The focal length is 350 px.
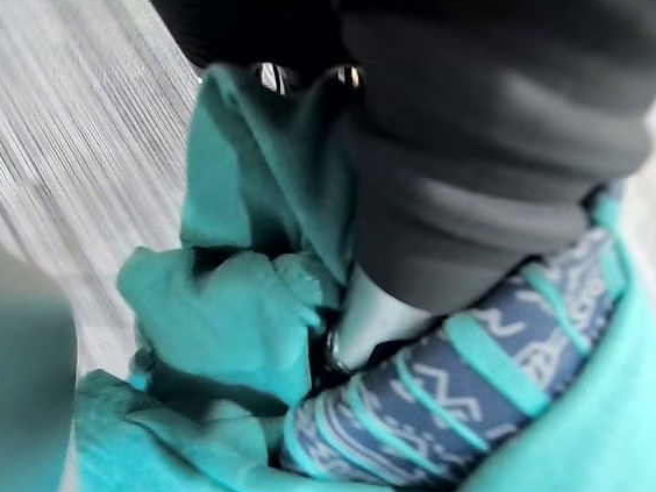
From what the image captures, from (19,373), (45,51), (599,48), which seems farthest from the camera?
(45,51)

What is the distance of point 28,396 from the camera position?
0.400ft

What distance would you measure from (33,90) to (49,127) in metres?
0.079

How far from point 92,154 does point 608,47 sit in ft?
2.739

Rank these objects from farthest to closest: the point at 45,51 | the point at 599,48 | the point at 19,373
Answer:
the point at 45,51
the point at 19,373
the point at 599,48

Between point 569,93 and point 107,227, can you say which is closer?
point 569,93

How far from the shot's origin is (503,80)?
7.8cm

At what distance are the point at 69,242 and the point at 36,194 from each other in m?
0.108

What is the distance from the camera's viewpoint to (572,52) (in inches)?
2.89

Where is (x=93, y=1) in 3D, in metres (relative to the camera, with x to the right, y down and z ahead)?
(-0.468, -0.488, 0.714)

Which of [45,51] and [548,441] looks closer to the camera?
[548,441]

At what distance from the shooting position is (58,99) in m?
0.704

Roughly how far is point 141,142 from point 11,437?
0.714 meters

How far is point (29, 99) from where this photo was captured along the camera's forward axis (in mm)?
697

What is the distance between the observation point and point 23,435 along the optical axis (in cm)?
11.9

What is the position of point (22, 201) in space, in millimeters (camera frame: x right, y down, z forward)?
(-581, -84, 689)

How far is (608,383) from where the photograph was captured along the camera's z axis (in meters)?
0.075

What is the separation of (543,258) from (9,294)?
16.6 cm

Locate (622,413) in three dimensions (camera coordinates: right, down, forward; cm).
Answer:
(6.5, 3.7, 7.5)

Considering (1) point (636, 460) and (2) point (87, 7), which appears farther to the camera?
(2) point (87, 7)

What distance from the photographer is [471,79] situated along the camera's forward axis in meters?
0.080

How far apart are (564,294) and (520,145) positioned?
1.42 inches

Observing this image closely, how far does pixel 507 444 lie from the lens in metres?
0.082
